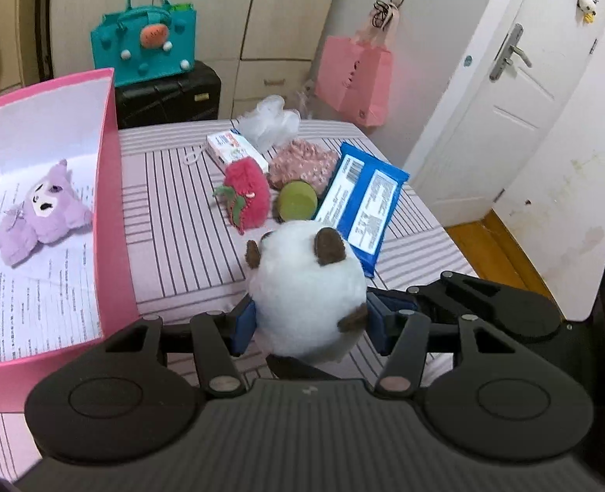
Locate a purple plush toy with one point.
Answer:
(39, 213)

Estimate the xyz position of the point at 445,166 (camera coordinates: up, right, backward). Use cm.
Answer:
(29.2, 53.4, -96.2)

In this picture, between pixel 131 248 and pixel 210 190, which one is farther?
pixel 210 190

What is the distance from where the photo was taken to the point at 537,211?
123.5 centimetres

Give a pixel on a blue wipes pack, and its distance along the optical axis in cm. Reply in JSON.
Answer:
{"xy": [363, 201], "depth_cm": 29.6}

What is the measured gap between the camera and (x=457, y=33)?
1.793 ft

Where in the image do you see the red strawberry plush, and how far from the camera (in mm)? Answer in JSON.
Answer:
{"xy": [248, 194], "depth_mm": 251}

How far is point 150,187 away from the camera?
0.277 meters

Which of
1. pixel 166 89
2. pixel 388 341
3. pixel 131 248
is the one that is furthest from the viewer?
pixel 166 89

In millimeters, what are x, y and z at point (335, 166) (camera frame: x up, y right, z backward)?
(86, 35, -306)

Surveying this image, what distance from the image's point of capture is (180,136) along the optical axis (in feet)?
1.113

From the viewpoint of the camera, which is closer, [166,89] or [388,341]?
[388,341]

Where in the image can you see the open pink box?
(109,209)

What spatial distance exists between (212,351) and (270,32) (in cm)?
117.5

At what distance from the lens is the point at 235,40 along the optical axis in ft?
2.797

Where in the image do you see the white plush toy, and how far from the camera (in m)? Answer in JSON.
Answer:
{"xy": [304, 287], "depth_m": 0.131}

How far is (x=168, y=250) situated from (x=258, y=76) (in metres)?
1.062

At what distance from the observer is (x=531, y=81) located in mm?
699

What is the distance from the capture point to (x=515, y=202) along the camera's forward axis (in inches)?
53.41

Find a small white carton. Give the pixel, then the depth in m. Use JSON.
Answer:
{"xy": [235, 146], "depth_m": 0.315}

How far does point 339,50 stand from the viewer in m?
0.851

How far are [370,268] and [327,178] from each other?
0.341ft

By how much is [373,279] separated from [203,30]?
39.10 inches
